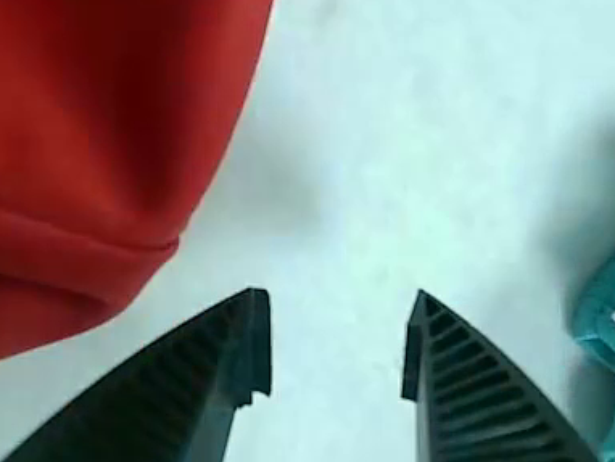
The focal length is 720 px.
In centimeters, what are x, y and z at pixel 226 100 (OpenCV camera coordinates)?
(-1.5, -2.4, 13.5)

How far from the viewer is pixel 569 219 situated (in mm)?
161

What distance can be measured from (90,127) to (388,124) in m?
0.058

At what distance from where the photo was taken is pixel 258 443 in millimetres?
147

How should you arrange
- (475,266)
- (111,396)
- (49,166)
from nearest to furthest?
(111,396) → (49,166) → (475,266)

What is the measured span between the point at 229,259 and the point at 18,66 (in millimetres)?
51

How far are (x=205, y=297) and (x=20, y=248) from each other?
34 mm

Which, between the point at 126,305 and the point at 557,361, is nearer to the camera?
the point at 126,305

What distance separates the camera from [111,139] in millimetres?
132

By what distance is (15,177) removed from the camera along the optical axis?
127mm

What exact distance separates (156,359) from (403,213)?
2.48 inches

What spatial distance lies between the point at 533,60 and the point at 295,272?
2.69 inches

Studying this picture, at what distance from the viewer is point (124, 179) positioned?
13.2 cm

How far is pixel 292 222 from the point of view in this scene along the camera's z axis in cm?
14.3

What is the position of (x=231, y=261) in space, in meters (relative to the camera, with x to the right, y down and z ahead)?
(-0.015, 0.006, 0.140)

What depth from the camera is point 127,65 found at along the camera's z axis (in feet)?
0.430

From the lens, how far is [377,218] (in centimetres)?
14.8

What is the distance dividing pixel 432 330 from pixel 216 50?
0.064m

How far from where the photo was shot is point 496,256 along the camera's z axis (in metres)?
0.157

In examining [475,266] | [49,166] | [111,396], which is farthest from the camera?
[475,266]

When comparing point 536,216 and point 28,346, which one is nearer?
point 28,346

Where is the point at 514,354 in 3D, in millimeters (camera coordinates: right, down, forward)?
(46, 27, 161)
